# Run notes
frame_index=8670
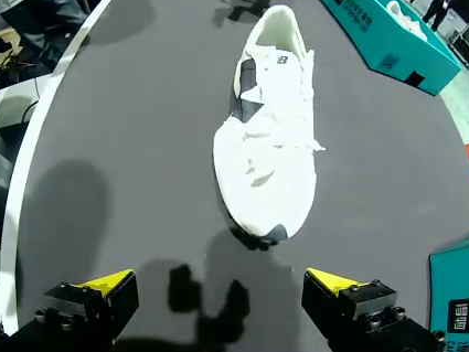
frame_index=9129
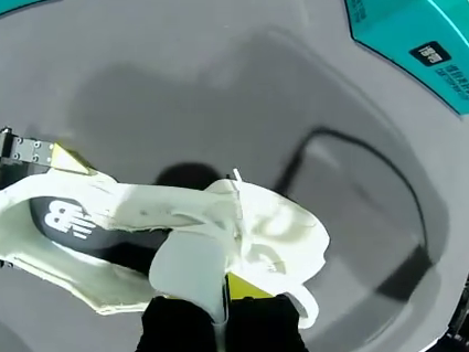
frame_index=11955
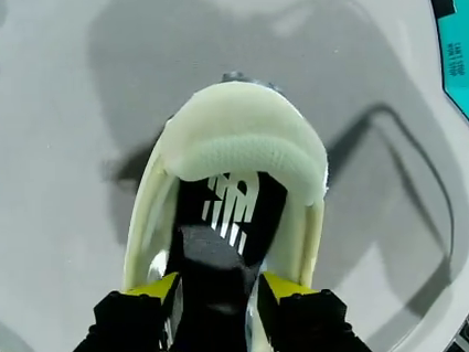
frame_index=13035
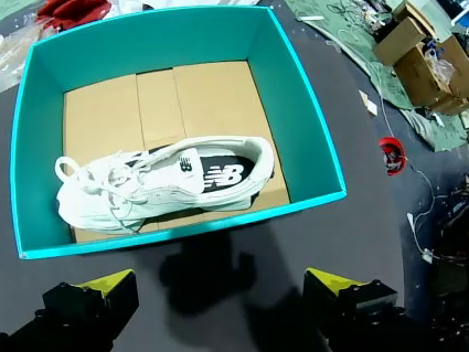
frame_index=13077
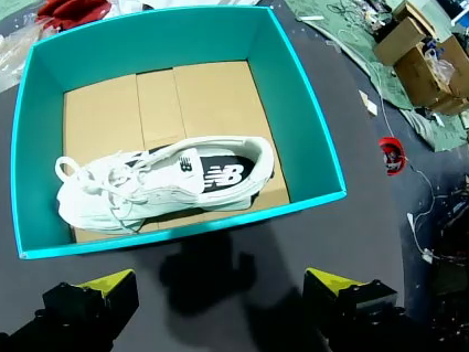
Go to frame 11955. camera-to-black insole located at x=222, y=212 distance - 127 mm
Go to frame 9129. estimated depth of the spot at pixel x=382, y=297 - 284 mm
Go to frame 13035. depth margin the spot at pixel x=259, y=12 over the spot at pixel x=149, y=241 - 107 mm
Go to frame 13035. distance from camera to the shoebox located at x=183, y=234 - 201 mm
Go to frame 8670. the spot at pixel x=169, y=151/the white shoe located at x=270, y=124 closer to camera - the white shoe located at x=270, y=124
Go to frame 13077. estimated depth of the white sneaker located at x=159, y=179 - 243 mm
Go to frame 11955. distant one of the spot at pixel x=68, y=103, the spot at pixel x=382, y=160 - the spot at pixel x=382, y=160
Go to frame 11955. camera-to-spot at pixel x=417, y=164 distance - 200 mm
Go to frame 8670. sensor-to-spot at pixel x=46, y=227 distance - 216 mm
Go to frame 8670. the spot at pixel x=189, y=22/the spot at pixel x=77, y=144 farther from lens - the spot at pixel x=189, y=22
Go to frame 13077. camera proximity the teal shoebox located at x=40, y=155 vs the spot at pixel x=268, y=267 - the teal shoebox located at x=40, y=155
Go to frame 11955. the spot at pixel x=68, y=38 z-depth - 137 mm
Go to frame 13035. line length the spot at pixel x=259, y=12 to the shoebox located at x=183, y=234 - 335 mm
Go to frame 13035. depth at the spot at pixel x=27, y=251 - 164 mm
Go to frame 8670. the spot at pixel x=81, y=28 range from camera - 392 mm
